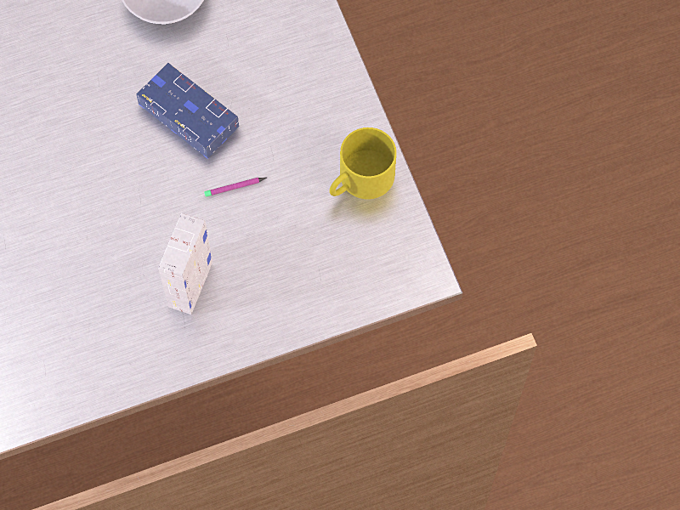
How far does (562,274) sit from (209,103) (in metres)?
1.07

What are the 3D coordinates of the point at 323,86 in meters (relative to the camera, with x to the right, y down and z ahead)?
(-0.028, -0.284, 2.827)

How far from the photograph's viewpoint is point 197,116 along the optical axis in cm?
276.2

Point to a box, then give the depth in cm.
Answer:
[188,110], 276.7 cm

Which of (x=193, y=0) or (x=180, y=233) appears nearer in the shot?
(x=180, y=233)

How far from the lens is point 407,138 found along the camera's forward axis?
12.015ft

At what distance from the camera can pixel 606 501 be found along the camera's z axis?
3350mm

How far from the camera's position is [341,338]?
2.67 metres

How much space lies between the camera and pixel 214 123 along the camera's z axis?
275.8 centimetres

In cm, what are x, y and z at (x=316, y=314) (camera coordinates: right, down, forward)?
(-3.7, 9.4, 266.8)

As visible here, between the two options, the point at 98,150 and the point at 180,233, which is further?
the point at 98,150

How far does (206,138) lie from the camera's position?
2.75m

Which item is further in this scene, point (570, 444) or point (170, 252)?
point (570, 444)

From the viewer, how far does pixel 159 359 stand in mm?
2639

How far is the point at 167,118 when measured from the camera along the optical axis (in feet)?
9.06

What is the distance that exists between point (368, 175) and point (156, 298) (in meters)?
0.40

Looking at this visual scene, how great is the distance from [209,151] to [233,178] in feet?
0.19

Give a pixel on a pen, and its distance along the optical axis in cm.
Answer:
(233,186), 274.5 cm

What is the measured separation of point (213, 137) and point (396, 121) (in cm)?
99.2
